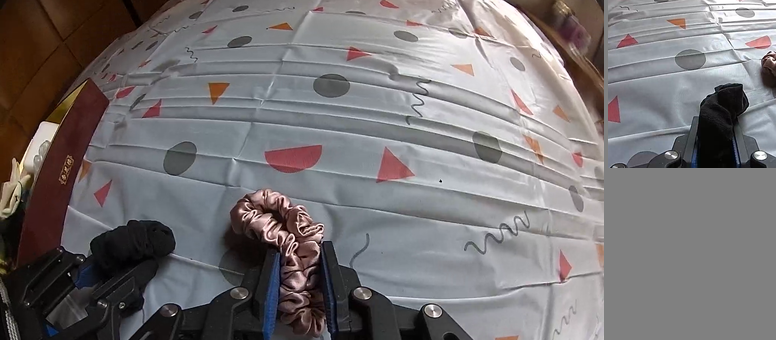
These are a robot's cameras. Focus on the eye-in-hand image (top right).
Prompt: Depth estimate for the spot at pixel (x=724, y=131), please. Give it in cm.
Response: 9 cm

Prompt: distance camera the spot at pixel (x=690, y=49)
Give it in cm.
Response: 18 cm

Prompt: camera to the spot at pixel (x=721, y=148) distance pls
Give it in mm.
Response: 89 mm

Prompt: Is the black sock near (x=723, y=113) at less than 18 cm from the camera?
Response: yep

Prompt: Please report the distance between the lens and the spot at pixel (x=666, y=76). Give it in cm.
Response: 16 cm

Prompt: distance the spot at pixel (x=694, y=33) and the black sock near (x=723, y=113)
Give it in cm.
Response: 13 cm

